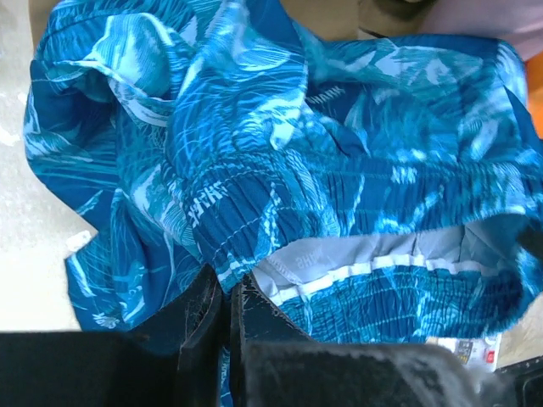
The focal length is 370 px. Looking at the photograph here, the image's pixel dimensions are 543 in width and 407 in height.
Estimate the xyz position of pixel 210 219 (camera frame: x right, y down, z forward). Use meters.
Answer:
(-0.020, 0.005, 0.120)

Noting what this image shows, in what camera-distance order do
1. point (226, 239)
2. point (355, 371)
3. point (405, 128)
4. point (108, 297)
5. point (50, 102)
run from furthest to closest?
point (108, 297) → point (405, 128) → point (50, 102) → point (226, 239) → point (355, 371)

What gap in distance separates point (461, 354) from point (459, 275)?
0.163 metres

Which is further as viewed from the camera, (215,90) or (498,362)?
(498,362)

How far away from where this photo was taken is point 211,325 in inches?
3.21

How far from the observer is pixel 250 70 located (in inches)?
5.87

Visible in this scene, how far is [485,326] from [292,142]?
18.5 centimetres

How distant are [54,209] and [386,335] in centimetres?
23.8

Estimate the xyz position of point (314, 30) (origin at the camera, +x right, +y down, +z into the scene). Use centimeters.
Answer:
(3.1, -12.7, 27.1)

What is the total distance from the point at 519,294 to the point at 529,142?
3.44 inches

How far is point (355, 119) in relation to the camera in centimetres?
20.6

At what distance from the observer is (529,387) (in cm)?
40.6

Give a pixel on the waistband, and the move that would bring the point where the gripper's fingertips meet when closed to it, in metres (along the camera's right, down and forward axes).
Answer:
(360, 271), offset (0.078, 0.021, 0.107)

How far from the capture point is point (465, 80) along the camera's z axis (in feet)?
0.727

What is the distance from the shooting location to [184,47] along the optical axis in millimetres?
141

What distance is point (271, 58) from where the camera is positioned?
154mm

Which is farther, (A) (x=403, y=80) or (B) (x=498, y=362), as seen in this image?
(B) (x=498, y=362)

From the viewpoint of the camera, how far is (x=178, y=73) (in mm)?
138
